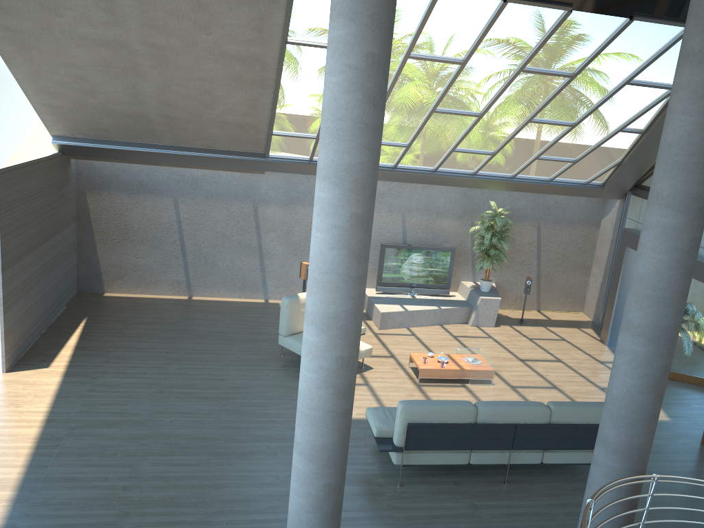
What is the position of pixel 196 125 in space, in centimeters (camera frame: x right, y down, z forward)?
(-246, -218, 964)

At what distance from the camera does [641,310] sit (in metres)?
4.29

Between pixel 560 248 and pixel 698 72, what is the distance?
9.83m

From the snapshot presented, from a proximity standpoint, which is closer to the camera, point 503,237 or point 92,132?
point 92,132

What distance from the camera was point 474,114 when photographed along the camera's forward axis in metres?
9.09

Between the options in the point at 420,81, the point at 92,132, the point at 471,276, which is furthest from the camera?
the point at 471,276

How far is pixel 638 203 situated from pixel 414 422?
762cm

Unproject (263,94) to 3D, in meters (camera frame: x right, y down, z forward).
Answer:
(-1.26, -2.41, 8.70)

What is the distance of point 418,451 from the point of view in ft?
22.0

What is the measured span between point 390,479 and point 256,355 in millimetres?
3675

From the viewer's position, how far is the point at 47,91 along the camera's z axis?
28.4 feet

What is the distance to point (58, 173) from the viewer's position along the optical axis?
10258mm

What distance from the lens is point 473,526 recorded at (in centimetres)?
611

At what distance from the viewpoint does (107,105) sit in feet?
29.7

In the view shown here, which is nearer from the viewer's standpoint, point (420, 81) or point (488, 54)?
point (488, 54)

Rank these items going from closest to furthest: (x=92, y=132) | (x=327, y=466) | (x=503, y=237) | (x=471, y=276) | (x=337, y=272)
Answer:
(x=337, y=272) < (x=327, y=466) < (x=92, y=132) < (x=503, y=237) < (x=471, y=276)

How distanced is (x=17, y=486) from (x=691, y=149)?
656cm

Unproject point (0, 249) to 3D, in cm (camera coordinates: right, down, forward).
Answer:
(-455, -18, 790)

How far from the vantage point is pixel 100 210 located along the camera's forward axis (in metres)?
11.6

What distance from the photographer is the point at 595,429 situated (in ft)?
22.7

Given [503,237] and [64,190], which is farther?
[503,237]

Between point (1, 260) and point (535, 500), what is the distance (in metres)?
7.18

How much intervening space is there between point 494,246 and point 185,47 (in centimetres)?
717
